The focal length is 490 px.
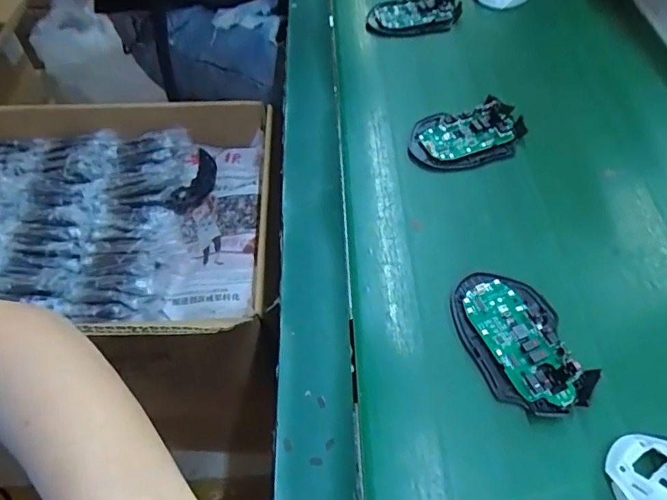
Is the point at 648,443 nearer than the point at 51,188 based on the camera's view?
Yes

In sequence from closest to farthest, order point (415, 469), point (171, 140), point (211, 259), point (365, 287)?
point (415, 469)
point (365, 287)
point (211, 259)
point (171, 140)

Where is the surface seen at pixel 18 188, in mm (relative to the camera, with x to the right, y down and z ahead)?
(-448, -88, 703)

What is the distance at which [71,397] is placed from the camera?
0.761 ft

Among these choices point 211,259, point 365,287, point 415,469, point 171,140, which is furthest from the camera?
point 171,140

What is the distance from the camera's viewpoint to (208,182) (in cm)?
74.4

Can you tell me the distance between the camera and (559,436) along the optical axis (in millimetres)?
317

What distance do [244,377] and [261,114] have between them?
38.3 centimetres

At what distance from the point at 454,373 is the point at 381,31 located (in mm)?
415

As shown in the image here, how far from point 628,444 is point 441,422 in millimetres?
116

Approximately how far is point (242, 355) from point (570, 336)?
0.41 meters

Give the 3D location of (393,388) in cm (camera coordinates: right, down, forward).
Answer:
(4.1, 9.5, 34.0)

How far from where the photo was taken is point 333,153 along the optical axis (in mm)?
472

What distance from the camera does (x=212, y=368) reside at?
2.121 feet

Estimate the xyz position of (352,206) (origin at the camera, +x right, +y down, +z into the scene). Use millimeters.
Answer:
(17, -39, 443)

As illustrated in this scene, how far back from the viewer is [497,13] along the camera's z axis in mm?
618

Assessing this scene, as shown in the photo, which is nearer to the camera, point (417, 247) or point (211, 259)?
point (417, 247)

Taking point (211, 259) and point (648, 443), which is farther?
point (211, 259)

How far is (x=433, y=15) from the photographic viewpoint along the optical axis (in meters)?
0.59

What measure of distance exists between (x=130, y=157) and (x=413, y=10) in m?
0.45

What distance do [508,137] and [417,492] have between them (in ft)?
1.08

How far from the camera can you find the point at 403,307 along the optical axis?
0.38m

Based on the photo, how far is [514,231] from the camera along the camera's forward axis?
417 mm
